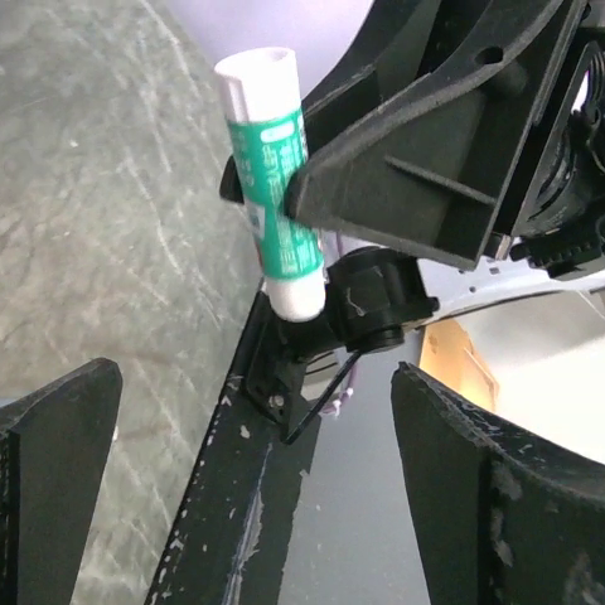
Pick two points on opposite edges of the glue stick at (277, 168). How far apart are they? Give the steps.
Physical size ≈ 7.2 cm
Edge pixels: (252, 50), (310, 319)
Size in pixels = √((310 - 252)² + (319 - 50)²) = 275 px
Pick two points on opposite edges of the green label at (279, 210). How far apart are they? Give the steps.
Physical size ≈ 4.2 cm
Edge pixels: (265, 123), (291, 278)
Size in pixels = √((291 - 265)² + (278 - 123)²) = 157 px
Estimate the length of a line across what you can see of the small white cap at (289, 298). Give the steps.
Physical size ≈ 1.6 cm
Edge pixels: (269, 302), (324, 293)
Size in pixels = √((324 - 269)² + (302 - 293)²) = 56 px
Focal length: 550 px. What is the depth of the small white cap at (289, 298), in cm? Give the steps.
Distance from the camera = focal length × physical size / size in pixels = 550 × 1.6 / 56 = 15.7 cm
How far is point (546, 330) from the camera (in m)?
1.10
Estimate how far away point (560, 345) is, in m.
1.12
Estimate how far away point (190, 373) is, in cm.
43.5
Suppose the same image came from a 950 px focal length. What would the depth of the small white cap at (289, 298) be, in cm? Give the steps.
Distance from the camera = focal length × physical size / size in pixels = 950 × 1.6 / 56 = 27.1 cm
